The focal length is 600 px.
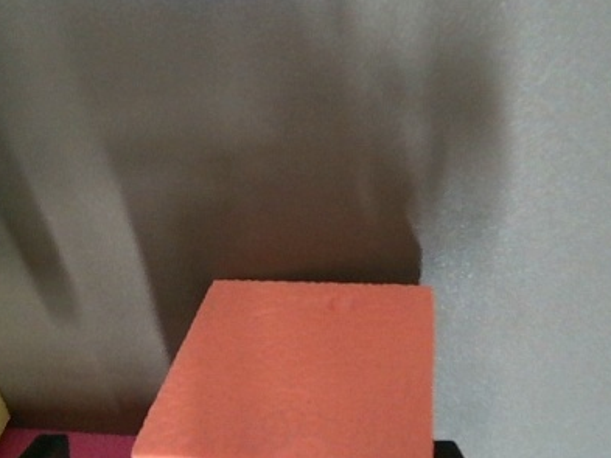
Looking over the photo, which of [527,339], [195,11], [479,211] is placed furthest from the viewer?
[527,339]

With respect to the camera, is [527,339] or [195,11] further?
[527,339]

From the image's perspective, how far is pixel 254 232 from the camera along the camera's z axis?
0.155 meters

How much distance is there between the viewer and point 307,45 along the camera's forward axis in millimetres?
129

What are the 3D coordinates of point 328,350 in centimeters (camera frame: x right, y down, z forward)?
(0.5, 2.8, 13.9)

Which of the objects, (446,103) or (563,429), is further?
(563,429)

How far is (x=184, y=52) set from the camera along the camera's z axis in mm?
131

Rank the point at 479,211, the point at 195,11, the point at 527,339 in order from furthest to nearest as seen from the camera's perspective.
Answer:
the point at 527,339 → the point at 479,211 → the point at 195,11

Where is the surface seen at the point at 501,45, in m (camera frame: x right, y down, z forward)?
(0.041, -0.039, 0.129)

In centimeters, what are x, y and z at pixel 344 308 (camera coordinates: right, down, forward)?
(0.9, 2.0, 15.0)

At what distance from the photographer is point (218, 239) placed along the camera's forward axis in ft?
0.512

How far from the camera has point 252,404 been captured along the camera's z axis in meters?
0.127

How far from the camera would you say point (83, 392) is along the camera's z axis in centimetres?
18.8

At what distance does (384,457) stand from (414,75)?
8.0 centimetres

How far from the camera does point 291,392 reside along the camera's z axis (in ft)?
0.425

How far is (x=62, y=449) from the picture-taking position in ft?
0.466

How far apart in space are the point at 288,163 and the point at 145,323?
0.066m

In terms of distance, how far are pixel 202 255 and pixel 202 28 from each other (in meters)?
0.059

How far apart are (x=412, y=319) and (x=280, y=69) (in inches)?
2.59

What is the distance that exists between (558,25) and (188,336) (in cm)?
10.7

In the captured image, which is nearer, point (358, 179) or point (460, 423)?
point (358, 179)

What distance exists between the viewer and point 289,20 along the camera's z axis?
0.416 ft
